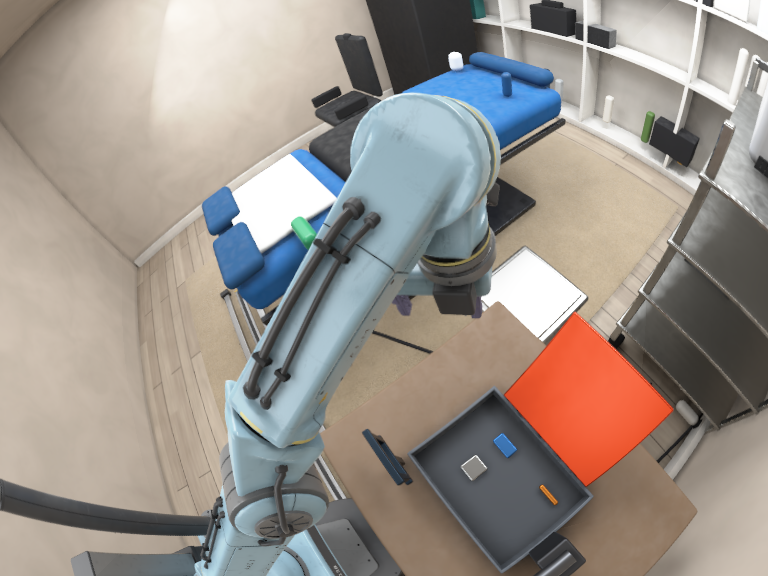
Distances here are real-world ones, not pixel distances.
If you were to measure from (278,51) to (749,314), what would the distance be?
11.944 ft

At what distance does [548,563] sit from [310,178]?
1499 mm

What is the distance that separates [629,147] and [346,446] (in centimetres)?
287.5

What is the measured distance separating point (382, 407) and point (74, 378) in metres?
1.990

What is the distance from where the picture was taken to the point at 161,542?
1.176 m

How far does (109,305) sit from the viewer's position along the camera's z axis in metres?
2.146

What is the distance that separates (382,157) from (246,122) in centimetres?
330.4

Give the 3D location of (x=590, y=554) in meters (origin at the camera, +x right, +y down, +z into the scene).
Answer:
(0.440, 0.568, 0.453)

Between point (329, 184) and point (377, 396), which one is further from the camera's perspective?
point (329, 184)

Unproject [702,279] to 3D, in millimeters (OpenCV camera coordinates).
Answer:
(1336, -36, 949)

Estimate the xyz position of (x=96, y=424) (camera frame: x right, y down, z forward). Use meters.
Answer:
(-1.700, 0.807, 1.340)

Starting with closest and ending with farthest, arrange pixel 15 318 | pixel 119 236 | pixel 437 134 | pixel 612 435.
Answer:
pixel 437 134 < pixel 612 435 < pixel 15 318 < pixel 119 236

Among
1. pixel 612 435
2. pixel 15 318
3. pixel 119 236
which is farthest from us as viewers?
pixel 119 236

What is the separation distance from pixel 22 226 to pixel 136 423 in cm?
168.2

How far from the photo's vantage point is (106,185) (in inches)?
89.73

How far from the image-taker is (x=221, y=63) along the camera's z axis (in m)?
2.263

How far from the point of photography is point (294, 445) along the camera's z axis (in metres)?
0.225

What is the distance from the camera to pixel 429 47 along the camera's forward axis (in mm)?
2421

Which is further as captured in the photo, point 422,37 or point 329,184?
point 422,37

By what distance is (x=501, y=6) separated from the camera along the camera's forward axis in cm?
206.2

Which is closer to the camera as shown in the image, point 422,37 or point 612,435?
point 612,435

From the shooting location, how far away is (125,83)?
1.852 metres

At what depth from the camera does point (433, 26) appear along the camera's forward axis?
7.493 ft
